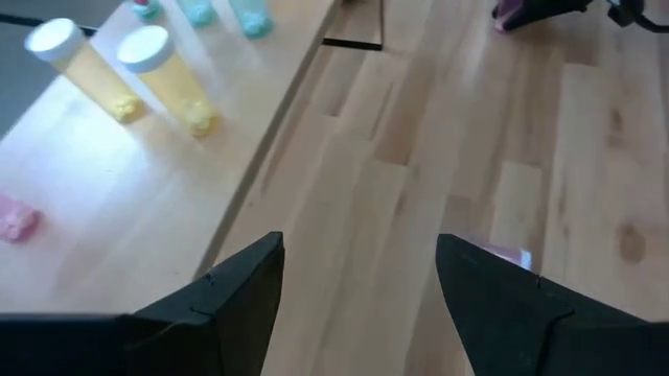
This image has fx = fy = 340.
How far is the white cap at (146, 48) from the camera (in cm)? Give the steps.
Real size ≈ 2.6 cm
Edge pixels: (120, 62), (170, 37)
Size in pixels = √((170 - 120)² + (62 - 37)²) = 56 px
Distance = focal length × real size / size in pixels = 340 × 2.6 / 56 = 15.8 cm
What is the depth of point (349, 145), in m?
0.370
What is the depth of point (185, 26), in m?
0.268
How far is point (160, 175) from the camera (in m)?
0.204
